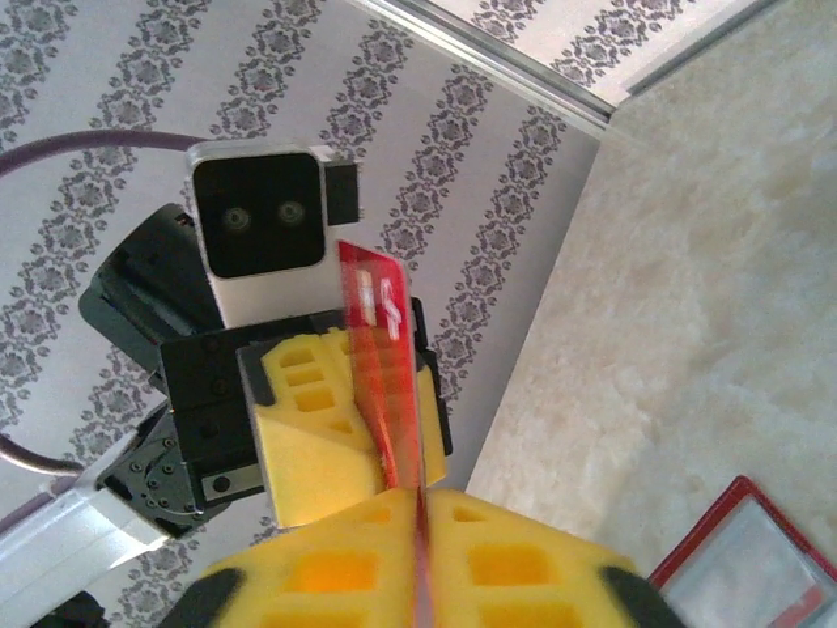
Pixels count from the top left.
hand lateral shift for the red credit card ... left: 0.6 cm
Euclidean distance to the red card holder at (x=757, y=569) from fingertips ... 29.4 cm
tool tip to the red credit card along axis ... 1.8 cm
